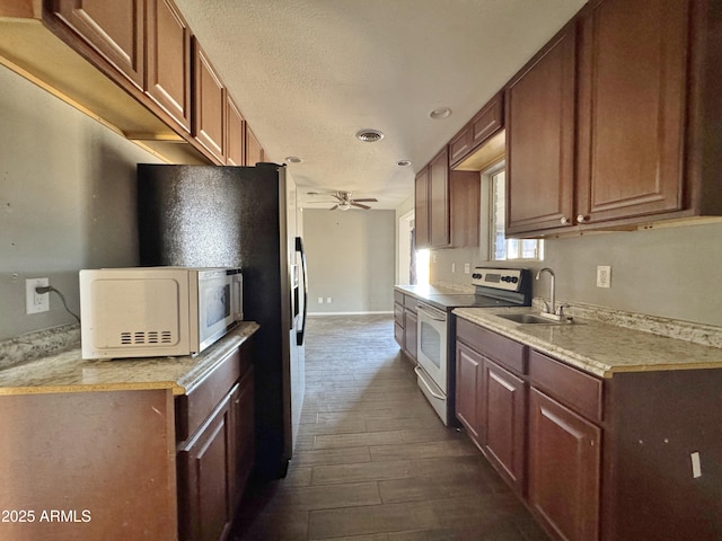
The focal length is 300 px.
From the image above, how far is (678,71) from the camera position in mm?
1025

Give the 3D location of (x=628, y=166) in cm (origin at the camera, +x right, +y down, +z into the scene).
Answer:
(108, -42, 120)

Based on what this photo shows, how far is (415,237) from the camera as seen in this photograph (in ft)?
13.6

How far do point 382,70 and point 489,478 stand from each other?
250 centimetres

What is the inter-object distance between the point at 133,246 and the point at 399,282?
541 cm

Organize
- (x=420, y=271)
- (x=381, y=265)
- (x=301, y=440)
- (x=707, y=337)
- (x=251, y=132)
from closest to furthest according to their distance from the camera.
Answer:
(x=707, y=337) → (x=301, y=440) → (x=251, y=132) → (x=420, y=271) → (x=381, y=265)

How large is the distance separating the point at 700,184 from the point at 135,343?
6.54ft

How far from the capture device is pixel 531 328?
1479mm

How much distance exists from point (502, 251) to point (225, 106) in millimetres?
2497

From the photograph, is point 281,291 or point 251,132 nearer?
point 281,291

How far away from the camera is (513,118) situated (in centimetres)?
189

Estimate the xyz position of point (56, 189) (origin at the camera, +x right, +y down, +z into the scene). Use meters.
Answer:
(-1.24, -0.33, 1.22)

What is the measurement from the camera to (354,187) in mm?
4660

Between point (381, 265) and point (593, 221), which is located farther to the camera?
point (381, 265)

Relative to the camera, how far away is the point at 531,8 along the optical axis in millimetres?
1388

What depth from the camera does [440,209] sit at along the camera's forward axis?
3.28 meters

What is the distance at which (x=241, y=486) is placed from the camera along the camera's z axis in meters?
1.41

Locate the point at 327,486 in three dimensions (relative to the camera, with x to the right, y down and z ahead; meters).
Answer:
(-0.18, 1.20, 1.65)

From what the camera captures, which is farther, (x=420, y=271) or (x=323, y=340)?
(x=420, y=271)

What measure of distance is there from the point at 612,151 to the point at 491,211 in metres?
1.63

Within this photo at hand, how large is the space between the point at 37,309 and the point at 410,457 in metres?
2.00

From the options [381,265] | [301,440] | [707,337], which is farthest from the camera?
[381,265]

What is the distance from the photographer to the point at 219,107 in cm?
187
